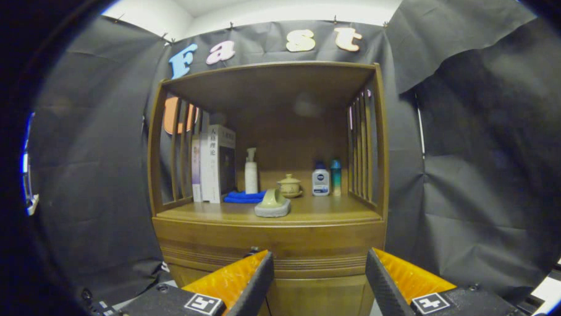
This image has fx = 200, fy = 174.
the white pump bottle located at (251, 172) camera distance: 705 mm
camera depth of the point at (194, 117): 639 mm
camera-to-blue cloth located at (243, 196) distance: 598 mm
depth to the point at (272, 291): 364 mm
